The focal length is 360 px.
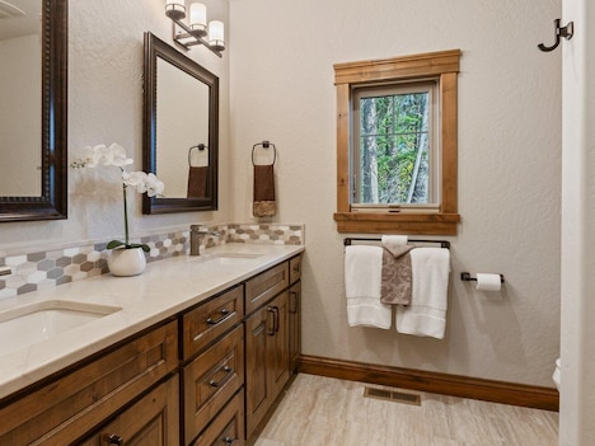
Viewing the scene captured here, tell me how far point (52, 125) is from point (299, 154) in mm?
1603

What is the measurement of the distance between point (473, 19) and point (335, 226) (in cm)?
151

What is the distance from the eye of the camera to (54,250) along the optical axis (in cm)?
124

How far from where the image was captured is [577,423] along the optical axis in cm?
120

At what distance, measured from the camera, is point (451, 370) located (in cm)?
239

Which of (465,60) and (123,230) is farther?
(465,60)

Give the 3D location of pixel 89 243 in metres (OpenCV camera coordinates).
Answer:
(-0.84, 0.08, 1.40)

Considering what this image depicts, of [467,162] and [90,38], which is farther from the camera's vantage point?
[467,162]

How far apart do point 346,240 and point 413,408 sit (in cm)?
104

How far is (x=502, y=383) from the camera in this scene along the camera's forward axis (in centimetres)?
232

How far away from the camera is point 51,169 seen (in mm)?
1222

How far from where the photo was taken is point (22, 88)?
1.12 meters

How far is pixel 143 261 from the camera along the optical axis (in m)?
1.49

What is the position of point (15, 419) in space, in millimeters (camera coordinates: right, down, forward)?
(-503, 350, 621)

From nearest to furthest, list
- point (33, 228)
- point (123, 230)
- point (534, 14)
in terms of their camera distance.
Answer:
point (33, 228)
point (123, 230)
point (534, 14)

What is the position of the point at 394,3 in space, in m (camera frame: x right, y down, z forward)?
(0.62, -1.42, 2.36)

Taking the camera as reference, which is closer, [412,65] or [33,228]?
[33,228]

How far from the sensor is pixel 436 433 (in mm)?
1995

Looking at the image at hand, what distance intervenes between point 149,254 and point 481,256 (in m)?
1.92

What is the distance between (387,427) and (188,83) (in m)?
2.22

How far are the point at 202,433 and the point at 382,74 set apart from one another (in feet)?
7.22

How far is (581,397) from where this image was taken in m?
1.19

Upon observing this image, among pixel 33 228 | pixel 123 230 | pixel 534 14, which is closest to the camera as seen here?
pixel 33 228
